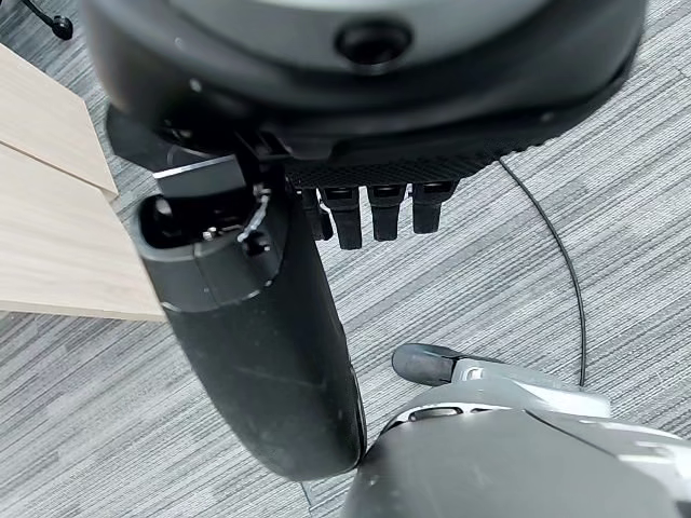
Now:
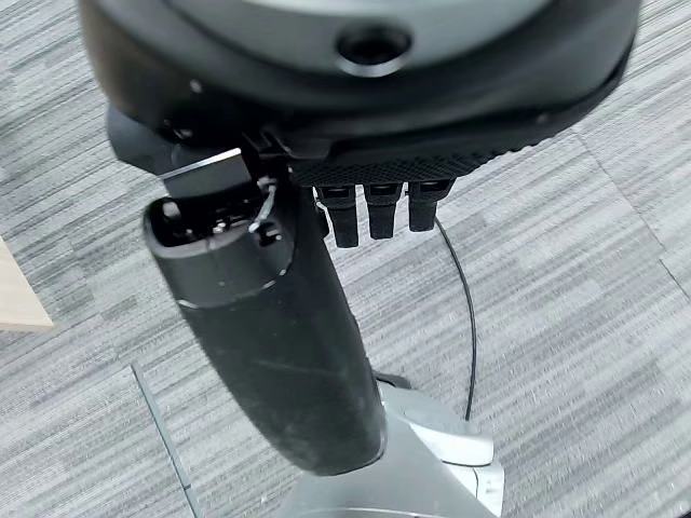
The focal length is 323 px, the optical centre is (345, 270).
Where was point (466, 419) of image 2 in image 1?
hidden
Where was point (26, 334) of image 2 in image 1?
[159, 325]
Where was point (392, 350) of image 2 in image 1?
[485, 332]
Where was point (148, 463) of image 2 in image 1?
hidden
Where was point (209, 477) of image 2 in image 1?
hidden
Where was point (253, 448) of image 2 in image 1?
hidden
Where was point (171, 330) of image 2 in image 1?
hidden
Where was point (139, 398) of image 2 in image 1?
hidden
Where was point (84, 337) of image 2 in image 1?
hidden
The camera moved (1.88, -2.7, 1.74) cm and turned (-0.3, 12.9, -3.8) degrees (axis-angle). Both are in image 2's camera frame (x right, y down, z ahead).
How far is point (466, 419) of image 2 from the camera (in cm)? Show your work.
In image 1: hidden, so can't triangulate
Depth by eye: about 53.1 cm
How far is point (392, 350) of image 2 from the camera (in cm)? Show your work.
In image 1: (485, 332)
Lens distortion: small
Without the rotation = (485, 332) rotated by (0.3, -12.9, 3.8) degrees = (401, 332)
Shift in y = 332 - 350 = -18 px
Pixels from centre = 332 - 270 = 62 px
Depth = (focal length * move down - pixels from centre * move ahead) / shift = (323 * (-2.7) - 62 * 1.74) / (-18) = (-872.1 - 107.88) / (-18) = -979.98 / (-18) = 54.4 cm
